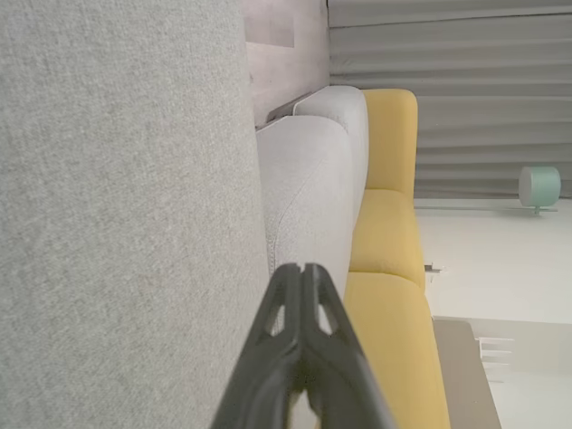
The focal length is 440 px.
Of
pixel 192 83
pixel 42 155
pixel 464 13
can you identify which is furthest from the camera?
pixel 464 13

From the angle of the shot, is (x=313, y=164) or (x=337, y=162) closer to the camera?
(x=313, y=164)

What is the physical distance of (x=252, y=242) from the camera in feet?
1.15

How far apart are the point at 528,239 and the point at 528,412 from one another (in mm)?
1428

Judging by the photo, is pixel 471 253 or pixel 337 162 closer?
pixel 337 162

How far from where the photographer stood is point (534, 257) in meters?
2.57

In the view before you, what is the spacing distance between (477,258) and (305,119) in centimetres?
163.0

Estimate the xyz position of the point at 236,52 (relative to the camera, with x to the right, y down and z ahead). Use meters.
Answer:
(-0.035, -0.116, 0.328)

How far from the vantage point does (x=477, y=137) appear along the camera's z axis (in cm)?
356.6

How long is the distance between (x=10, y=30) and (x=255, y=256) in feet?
0.81

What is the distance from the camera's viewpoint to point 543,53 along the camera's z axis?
10.756ft

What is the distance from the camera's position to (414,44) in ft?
11.26

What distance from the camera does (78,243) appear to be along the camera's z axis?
0.510 feet

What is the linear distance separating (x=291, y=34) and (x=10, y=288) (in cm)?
225.4

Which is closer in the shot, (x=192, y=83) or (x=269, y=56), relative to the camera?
(x=192, y=83)

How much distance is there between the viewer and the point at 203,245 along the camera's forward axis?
0.25 m

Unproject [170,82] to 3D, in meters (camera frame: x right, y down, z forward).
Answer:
(-0.056, -0.063, 0.220)

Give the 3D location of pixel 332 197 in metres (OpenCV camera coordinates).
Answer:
(0.112, -0.039, 1.061)

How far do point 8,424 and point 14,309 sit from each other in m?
0.03

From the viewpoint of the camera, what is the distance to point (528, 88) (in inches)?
132.91

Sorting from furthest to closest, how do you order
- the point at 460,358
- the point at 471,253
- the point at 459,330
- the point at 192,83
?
1. the point at 471,253
2. the point at 459,330
3. the point at 460,358
4. the point at 192,83

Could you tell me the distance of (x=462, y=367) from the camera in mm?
1627

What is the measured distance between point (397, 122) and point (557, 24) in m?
1.56
